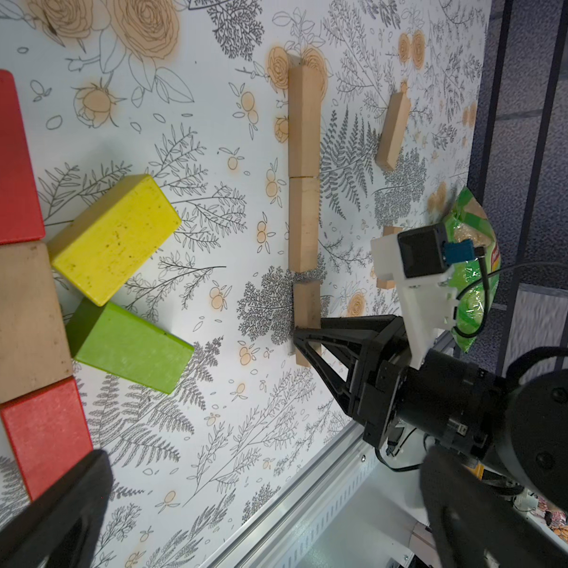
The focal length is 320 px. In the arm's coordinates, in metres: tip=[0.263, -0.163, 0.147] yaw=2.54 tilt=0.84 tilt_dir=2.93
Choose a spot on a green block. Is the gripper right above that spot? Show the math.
Green block: pixel (116, 341)
Spot straight below the gripper: (122, 362)
Error right in the picture ≈ -0.002 m
Error up in the picture ≈ 0.011 m
Picture right, in the arm's axes = (cos(yaw), sin(yaw)) = (cos(2.54), sin(2.54)) = (-0.824, 0.566)
Picture up, in the arm's axes = (-sin(yaw), cos(yaw)) = (-0.566, -0.824)
Move = error right * picture right + error up * picture up = -0.002 * (-0.824, 0.566) + 0.011 * (-0.566, -0.824) = (-0.005, -0.010) m
Target = tip + move = (0.263, -0.163) + (-0.005, -0.010) = (0.258, -0.173) m
Distance to move = sqrt((-0.005)^2 + (-0.010)^2) = 0.011 m
Lined up (within 0.02 m)? 0.011 < 0.02, so yes
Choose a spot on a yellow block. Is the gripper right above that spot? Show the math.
Yellow block: pixel (103, 247)
Spot straight below the gripper: (122, 362)
Error right in the picture ≈ -0.005 m
Error up in the picture ≈ 0.056 m
Picture right, in the arm's axes = (cos(yaw), sin(yaw)) = (cos(2.54), sin(2.54)) = (-0.824, 0.566)
Picture up, in the arm's axes = (-sin(yaw), cos(yaw)) = (-0.566, -0.824)
Move = error right * picture right + error up * picture up = -0.005 * (-0.824, 0.566) + 0.056 * (-0.566, -0.824) = (-0.028, -0.049) m
Target = tip + move = (0.263, -0.163) + (-0.028, -0.049) = (0.235, -0.212) m
Distance to move = sqrt((-0.028)^2 + (-0.049)^2) = 0.056 m
Lined up (within 0.02 m)? 0.056 >= 0.02, so no
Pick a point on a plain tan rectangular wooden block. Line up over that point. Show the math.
Plain tan rectangular wooden block: pixel (5, 273)
Spot straight below the gripper: (122, 362)
Error right in the picture ≈ -0.041 m
Error up in the picture ≈ 0.048 m
Picture right, in the arm's axes = (cos(yaw), sin(yaw)) = (cos(2.54), sin(2.54)) = (-0.824, 0.566)
Picture up, in the arm's axes = (-sin(yaw), cos(yaw)) = (-0.566, -0.824)
Move = error right * picture right + error up * picture up = -0.041 * (-0.824, 0.566) + 0.048 * (-0.566, -0.824) = (0.007, -0.063) m
Target = tip + move = (0.263, -0.163) + (0.007, -0.063) = (0.270, -0.226) m
Distance to move = sqrt(0.007^2 + (-0.063)^2) = 0.063 m
Lined up before moving (within 0.02 m)? 0.063 >= 0.02, so no
